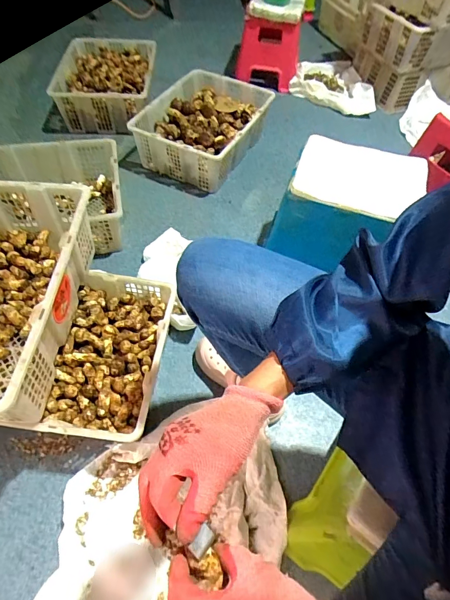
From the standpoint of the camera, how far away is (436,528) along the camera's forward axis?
0.32m

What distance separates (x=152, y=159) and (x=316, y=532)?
113.5cm

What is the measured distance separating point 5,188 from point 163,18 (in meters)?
1.76

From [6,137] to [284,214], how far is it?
1234mm

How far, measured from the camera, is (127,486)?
726mm

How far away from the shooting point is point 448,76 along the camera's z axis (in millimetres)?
1441

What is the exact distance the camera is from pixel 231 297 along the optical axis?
425mm

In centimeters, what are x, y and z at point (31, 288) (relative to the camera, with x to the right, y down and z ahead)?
(-38.9, -2.2, 72.3)

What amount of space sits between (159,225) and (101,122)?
0.53m

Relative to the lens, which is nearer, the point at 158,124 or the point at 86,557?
the point at 86,557

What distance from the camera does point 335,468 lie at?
679 mm

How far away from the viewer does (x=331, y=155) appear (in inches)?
34.96

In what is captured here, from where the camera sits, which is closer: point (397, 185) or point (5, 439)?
point (5, 439)

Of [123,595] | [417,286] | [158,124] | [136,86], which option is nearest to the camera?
[417,286]

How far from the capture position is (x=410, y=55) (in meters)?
1.32

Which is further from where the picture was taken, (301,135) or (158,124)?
(301,135)

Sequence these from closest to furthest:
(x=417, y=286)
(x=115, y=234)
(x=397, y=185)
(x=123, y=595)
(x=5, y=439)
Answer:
(x=417, y=286) → (x=123, y=595) → (x=5, y=439) → (x=397, y=185) → (x=115, y=234)

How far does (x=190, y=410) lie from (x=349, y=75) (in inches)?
63.49

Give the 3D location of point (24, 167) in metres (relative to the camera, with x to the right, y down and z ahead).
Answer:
(-0.622, -0.410, 1.117)

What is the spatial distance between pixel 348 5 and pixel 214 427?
7.461ft

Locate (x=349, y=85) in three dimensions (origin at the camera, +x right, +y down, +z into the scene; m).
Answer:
(0.536, -0.919, 1.544)

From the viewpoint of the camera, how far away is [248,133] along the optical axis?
1197 mm

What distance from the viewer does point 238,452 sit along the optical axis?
322 millimetres
